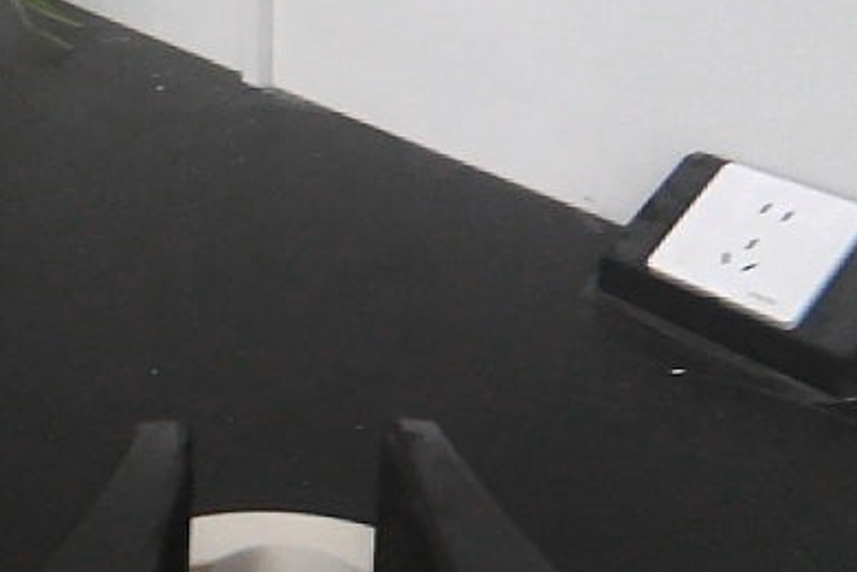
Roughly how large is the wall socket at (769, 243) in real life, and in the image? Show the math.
Actual span ≈ 8.8 cm
Opposite edges: (688, 209), (836, 272)
Span in pixels = √((836 - 688)² + (272 - 209)²) = 161 px
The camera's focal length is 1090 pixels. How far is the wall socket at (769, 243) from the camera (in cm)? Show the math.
Distance = focal length × actual span / span in pixels = 1090 × 8.8 / 161 = 59.6 cm
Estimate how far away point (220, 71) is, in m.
1.03
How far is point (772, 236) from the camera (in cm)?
61.7
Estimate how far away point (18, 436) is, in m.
0.53
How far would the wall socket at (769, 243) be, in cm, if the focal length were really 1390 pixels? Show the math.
Distance = focal length × actual span / span in pixels = 1390 × 8.8 / 161 = 76.0 cm
